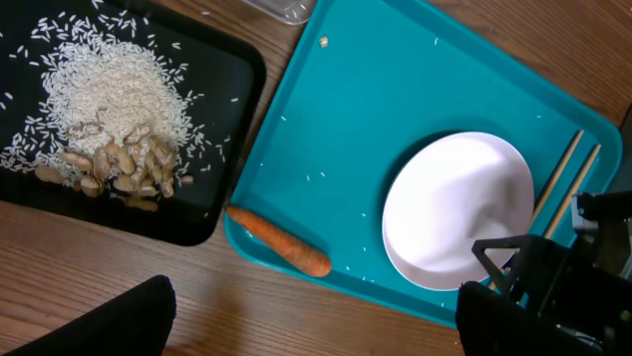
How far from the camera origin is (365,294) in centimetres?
36.8

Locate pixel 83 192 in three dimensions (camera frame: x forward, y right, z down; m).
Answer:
(0.295, -0.213, 0.014)

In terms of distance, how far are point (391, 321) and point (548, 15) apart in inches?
15.39

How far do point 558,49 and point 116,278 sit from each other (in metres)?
0.532

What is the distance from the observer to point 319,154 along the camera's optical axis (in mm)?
330

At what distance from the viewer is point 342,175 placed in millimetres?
340

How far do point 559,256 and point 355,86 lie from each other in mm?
239

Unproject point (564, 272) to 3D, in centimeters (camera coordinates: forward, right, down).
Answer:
(27.3, 21.3, 8.1)

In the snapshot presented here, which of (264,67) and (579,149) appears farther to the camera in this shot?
(579,149)

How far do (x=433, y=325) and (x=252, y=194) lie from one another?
0.956 feet

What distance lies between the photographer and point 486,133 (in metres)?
0.358

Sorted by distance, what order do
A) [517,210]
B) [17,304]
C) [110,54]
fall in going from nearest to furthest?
[110,54] < [17,304] < [517,210]

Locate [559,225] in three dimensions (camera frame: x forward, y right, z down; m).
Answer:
(0.407, 0.311, 0.061)

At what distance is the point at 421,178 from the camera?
0.351 m

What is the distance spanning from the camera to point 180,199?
12.41 inches

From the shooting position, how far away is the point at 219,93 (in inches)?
11.79

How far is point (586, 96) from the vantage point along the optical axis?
0.376 m

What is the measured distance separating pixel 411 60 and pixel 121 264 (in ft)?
1.168

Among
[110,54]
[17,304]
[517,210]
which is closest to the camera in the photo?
[110,54]

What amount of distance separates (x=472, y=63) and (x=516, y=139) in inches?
4.15

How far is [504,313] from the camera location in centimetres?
7.3

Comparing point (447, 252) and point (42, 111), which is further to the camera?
point (447, 252)

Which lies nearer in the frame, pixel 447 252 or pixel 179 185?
pixel 179 185
